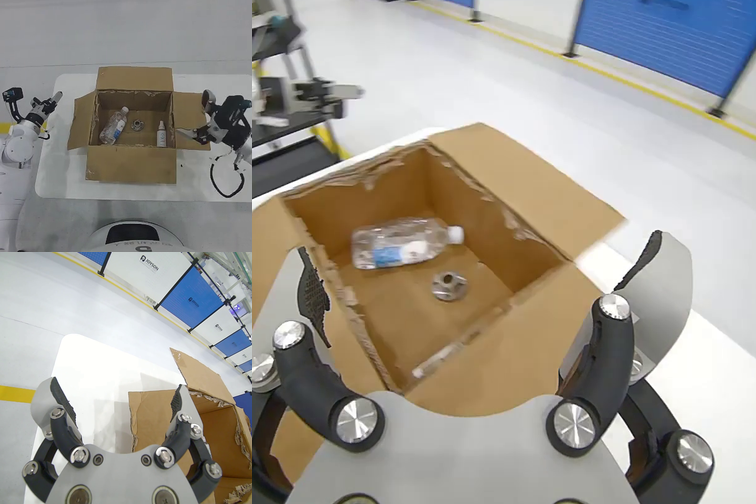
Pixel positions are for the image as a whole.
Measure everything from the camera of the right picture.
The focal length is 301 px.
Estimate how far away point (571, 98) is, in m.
2.32
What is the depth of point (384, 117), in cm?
207.8
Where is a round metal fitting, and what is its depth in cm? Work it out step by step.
Pixel: (449, 283)
Endpoints: (432, 286), (467, 286)
Size in the image = 467 - 432 = 35 px
Real size: about 5.5 cm
Distance = focal length * real size / size in the image = 301 * 5.5 / 35 = 47.3 cm
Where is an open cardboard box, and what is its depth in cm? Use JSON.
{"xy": [532, 175], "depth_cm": 43.9}
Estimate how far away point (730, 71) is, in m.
2.06
